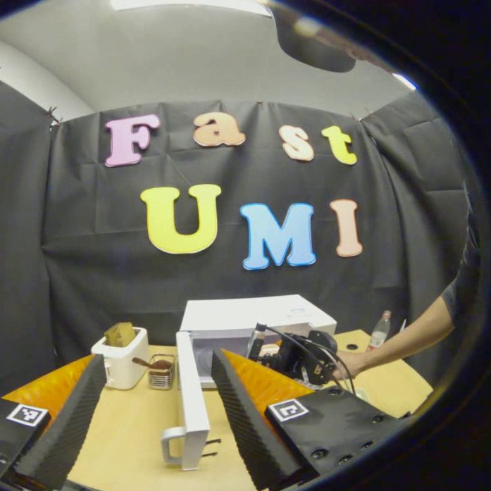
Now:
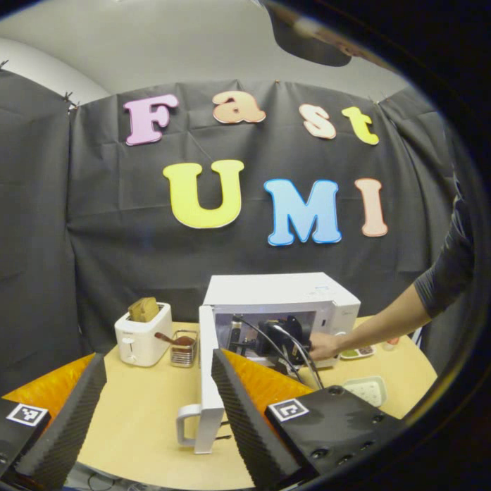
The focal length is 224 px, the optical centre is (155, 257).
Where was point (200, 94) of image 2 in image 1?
[182, 114]
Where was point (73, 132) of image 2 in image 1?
[53, 150]
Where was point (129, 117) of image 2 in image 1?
[110, 137]
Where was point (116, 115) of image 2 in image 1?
[97, 134]
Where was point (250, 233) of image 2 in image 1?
[225, 258]
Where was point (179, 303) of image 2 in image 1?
[156, 328]
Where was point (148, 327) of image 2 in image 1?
[125, 352]
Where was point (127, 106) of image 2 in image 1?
[109, 125]
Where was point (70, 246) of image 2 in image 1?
[45, 268]
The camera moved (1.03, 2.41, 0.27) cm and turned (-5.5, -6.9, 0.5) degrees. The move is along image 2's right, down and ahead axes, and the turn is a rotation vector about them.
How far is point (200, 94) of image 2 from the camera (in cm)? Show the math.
Same point in image 1: (182, 114)
Lens distortion: too large to triangulate
Depth by eye ~ 83.9 cm
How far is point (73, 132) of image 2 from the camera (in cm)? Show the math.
Same point in image 1: (53, 150)
Lens distortion: too large to triangulate
Depth by eye ~ 98.5 cm
